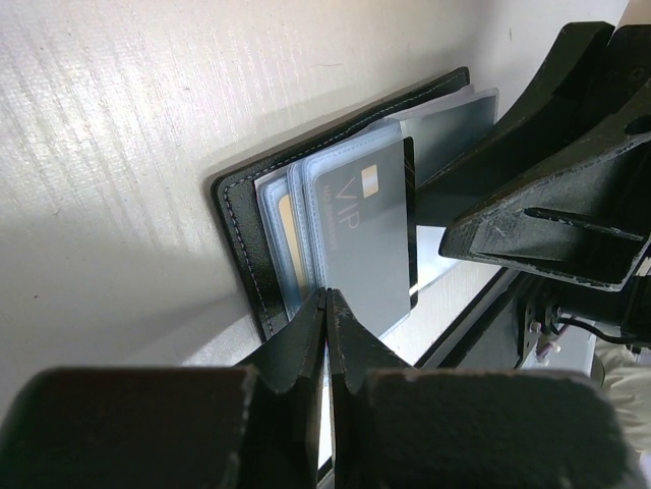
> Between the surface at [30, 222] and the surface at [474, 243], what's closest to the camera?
The surface at [30, 222]
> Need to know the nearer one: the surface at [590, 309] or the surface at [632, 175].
The surface at [632, 175]
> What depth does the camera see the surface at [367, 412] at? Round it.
Approximately 0.03 m
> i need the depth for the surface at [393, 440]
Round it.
Approximately 0.03 m
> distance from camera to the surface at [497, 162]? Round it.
Approximately 0.18 m
